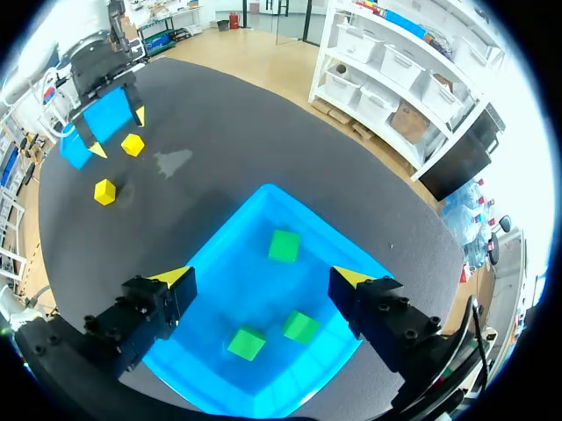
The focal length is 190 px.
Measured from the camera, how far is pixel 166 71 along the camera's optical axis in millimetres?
412

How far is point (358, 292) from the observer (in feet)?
0.23

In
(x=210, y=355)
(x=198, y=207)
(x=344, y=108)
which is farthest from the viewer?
(x=344, y=108)

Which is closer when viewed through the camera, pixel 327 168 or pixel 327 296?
pixel 327 296

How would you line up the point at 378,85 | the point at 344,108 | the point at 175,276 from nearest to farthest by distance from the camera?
the point at 175,276 < the point at 378,85 < the point at 344,108

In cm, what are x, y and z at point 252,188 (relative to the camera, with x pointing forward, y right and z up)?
(25.7, -2.5, 2.3)

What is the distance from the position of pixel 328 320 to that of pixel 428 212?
0.862 feet

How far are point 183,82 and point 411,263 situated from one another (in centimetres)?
63.8

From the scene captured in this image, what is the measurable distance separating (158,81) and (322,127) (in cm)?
49.2

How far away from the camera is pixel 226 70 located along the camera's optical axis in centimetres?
159.8

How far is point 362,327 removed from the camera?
2.52 inches

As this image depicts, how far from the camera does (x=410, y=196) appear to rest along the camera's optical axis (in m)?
0.26

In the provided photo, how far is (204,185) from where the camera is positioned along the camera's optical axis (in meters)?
0.26

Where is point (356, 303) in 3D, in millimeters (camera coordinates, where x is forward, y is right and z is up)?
(72, 41, -47)

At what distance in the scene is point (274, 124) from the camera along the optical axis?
1.016 feet

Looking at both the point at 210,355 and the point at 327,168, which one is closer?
the point at 210,355

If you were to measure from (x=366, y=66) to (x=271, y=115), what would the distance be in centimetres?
107.6

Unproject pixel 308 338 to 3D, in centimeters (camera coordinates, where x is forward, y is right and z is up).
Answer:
(15.1, 4.0, -13.8)

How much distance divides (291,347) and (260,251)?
0.13m

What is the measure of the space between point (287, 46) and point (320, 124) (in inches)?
109.37

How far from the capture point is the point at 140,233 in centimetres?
22.3

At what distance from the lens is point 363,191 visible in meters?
0.26

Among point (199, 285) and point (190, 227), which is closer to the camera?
point (199, 285)
